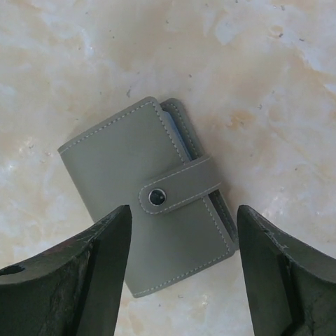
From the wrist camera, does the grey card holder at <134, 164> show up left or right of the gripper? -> Left
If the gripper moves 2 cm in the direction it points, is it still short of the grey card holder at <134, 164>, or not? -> Yes
